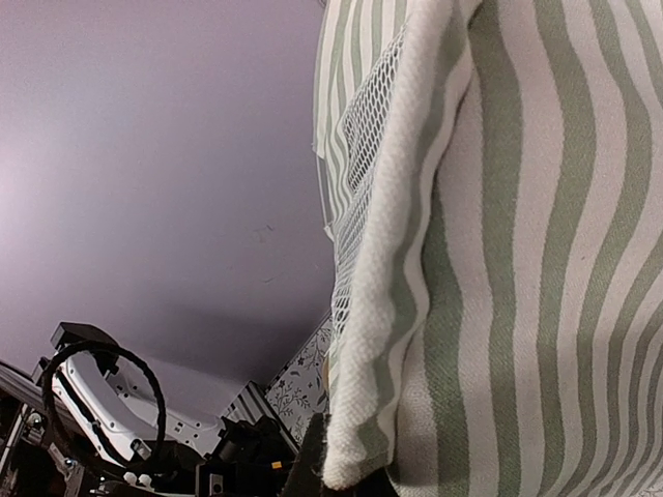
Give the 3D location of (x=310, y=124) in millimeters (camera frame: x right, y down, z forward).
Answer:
(-48, -255, 711)

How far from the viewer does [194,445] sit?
1.445 ft

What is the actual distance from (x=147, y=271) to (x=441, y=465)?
2.132ft

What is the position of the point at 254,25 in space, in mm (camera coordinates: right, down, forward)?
(-156, -438, 594)

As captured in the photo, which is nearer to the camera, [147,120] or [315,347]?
[147,120]

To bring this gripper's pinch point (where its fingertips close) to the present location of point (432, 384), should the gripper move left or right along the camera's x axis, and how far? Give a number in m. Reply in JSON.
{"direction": "right", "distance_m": 0.023}

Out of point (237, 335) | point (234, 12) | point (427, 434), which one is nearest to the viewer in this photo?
point (427, 434)

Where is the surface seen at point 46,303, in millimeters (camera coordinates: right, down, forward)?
(-554, 111, 519)

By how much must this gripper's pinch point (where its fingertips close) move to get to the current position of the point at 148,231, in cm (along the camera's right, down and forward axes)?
(-34.3, -8.0, 49.9)

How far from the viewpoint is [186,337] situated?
0.672 m

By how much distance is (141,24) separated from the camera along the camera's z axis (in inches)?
19.22

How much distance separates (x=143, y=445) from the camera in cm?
26.7

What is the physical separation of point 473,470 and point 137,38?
2.360ft

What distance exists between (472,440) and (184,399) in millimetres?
769

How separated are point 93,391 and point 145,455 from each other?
0.330ft

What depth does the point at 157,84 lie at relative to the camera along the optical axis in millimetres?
537

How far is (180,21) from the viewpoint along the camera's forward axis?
522 millimetres

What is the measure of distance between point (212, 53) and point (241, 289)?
0.474 meters

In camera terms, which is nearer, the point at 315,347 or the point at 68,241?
the point at 68,241

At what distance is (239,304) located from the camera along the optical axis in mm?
714

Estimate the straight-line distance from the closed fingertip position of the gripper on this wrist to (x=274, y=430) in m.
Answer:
0.606

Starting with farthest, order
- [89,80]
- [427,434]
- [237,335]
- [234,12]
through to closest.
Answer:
1. [237,335]
2. [234,12]
3. [89,80]
4. [427,434]

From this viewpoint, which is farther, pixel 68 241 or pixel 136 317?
pixel 136 317

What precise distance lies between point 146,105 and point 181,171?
142mm

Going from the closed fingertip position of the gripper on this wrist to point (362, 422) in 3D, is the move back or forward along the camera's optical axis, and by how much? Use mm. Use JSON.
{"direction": "back", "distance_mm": 25}

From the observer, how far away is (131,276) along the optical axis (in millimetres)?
593

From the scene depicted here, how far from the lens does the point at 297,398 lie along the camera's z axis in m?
0.642
